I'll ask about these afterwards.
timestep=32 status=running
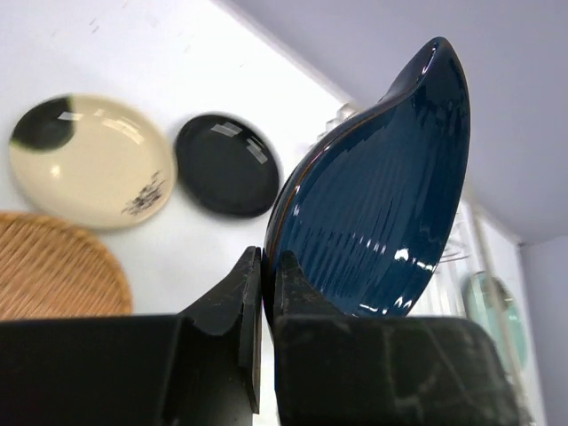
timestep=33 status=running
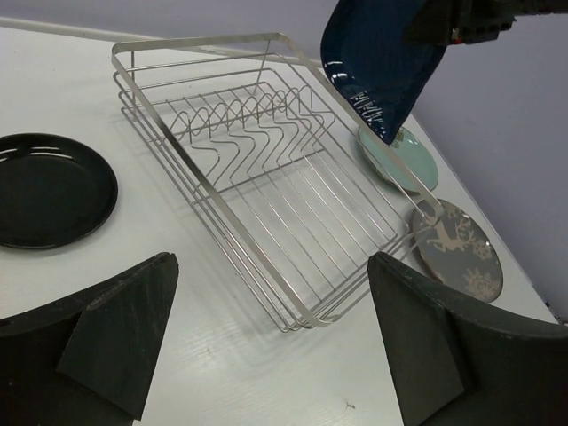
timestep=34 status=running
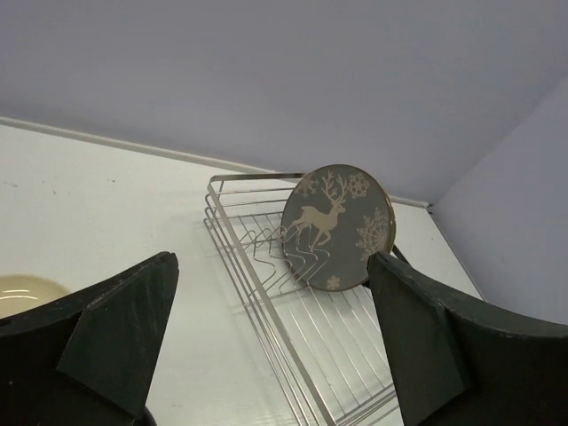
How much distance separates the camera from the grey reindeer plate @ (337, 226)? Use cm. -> 58.2 centimetres
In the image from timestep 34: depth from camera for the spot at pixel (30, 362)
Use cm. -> 6.6 centimetres
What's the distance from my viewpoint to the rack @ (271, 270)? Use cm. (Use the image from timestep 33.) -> 35.7 centimetres
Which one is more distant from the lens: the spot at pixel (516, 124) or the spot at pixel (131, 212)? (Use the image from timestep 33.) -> the spot at pixel (516, 124)
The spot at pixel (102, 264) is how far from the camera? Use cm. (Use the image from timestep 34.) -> 47.8 centimetres
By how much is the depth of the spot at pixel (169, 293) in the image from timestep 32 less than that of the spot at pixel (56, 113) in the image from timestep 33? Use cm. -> 7.6 centimetres
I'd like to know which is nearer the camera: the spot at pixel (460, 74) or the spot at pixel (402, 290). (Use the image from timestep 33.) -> the spot at pixel (402, 290)
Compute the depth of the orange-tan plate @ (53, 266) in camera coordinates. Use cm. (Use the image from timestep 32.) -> 30.3 centimetres
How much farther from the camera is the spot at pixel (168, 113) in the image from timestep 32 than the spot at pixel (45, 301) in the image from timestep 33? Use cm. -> 10.4 centimetres
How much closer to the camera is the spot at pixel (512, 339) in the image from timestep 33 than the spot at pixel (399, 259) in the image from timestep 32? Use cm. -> 14.0 centimetres
